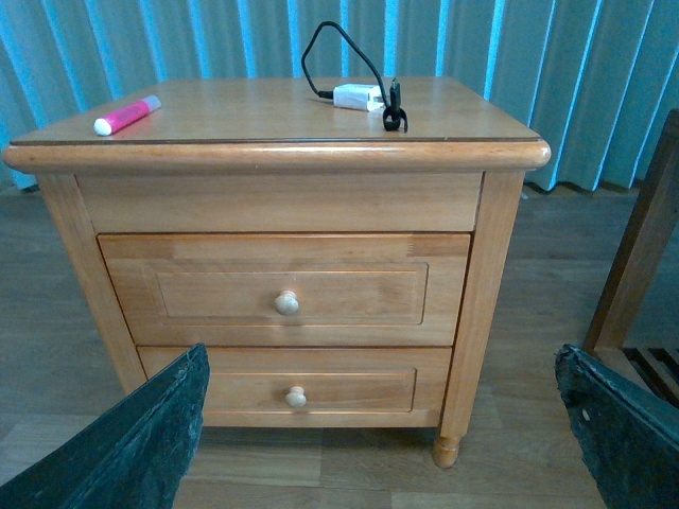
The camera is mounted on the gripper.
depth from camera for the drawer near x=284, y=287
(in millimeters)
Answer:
446mm.
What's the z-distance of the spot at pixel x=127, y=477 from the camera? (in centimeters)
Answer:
7.1cm.
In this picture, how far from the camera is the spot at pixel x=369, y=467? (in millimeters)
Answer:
636mm.
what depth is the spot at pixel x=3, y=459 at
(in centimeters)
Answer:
66.0cm.
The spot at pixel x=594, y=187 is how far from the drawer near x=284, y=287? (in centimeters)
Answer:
146.1cm.
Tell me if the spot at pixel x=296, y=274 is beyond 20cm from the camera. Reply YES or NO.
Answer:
YES.
